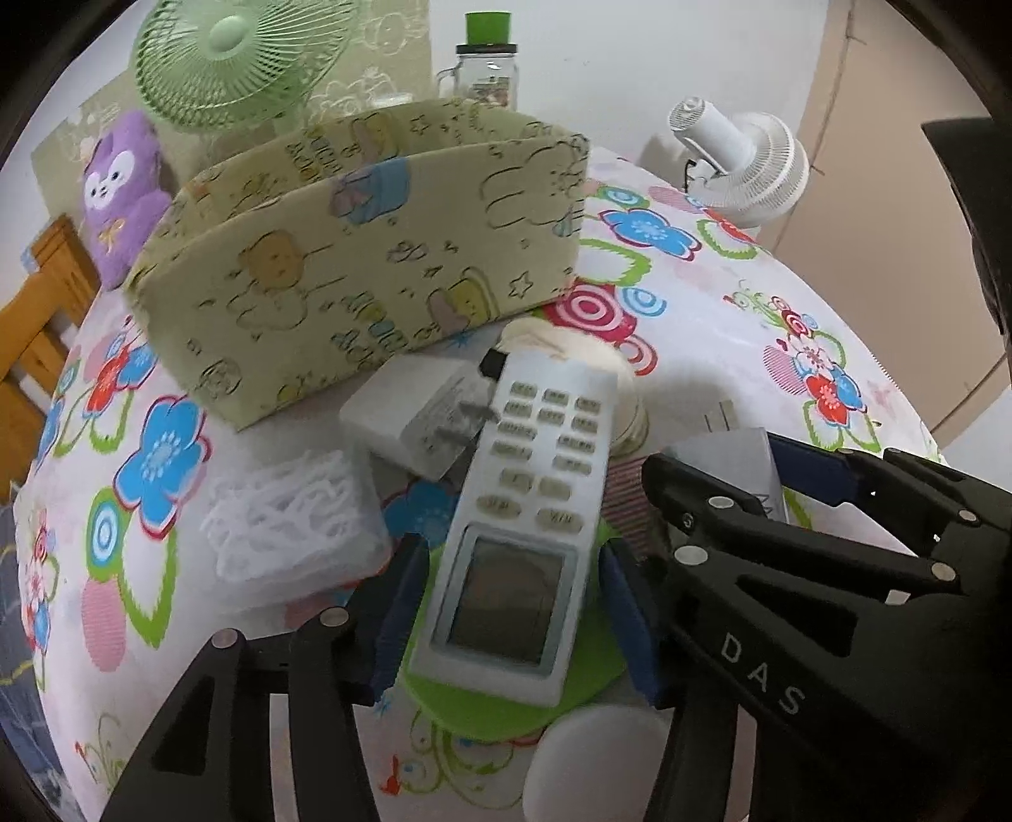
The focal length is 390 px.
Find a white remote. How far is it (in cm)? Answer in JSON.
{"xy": [522, 540], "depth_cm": 11.0}
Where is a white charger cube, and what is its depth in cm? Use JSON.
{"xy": [412, 398], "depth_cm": 13.6}
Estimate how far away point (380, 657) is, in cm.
6.4
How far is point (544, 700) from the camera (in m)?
0.087
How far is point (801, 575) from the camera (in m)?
0.065
